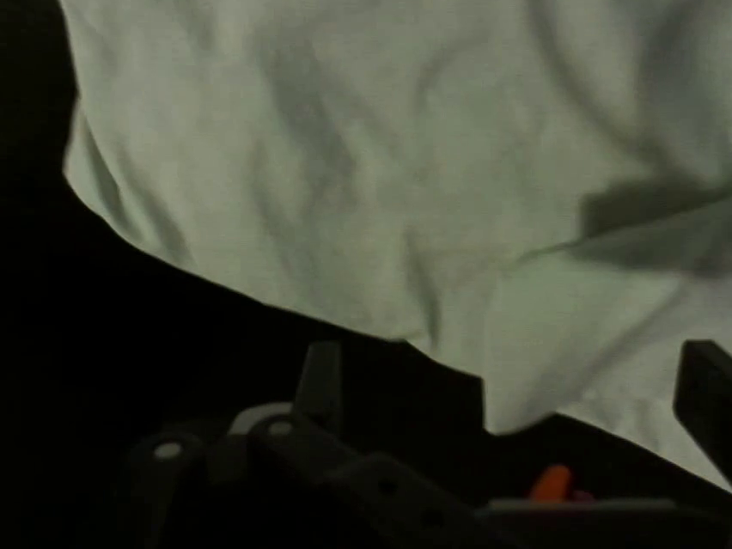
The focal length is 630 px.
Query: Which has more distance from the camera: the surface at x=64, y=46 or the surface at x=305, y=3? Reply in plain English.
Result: Out of the surface at x=305, y=3 and the surface at x=64, y=46, the one further from the camera is the surface at x=64, y=46.
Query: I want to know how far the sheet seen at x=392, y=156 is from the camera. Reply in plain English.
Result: From where the picture was taken, the sheet seen at x=392, y=156 is about 26.3 cm away.
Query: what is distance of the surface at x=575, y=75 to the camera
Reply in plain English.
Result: Measured from the camera, the surface at x=575, y=75 is 22.5 cm away.
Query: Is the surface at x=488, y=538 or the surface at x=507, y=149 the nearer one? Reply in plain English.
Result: Between the surface at x=488, y=538 and the surface at x=507, y=149, the lens is nearest to the surface at x=488, y=538.
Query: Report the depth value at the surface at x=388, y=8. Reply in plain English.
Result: Looking through the camera, the surface at x=388, y=8 is about 23.4 cm away.
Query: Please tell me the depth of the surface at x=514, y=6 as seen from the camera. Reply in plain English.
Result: In camera coordinates, the surface at x=514, y=6 has a depth of 22.1 cm.
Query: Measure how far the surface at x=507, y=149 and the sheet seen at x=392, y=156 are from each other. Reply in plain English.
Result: The straight-line distance between the surface at x=507, y=149 and the sheet seen at x=392, y=156 is 4.7 cm.
